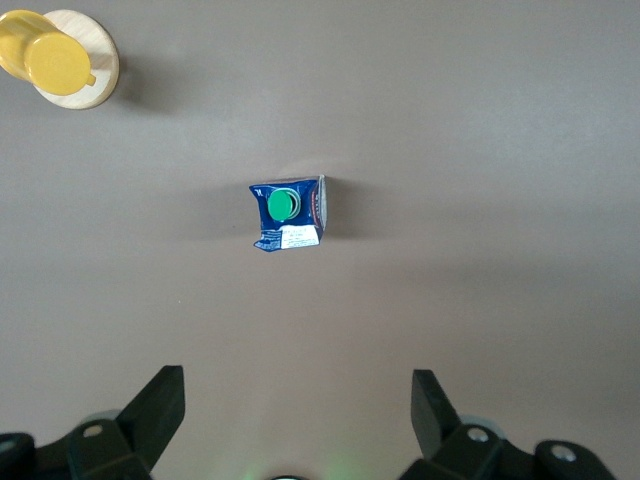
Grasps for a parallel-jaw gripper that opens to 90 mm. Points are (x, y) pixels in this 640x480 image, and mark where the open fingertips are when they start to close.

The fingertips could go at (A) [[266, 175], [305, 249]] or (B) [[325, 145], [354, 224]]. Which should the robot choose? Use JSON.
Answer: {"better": "A", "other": "misses"}

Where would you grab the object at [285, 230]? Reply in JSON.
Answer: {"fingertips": [[253, 216], [325, 211]]}

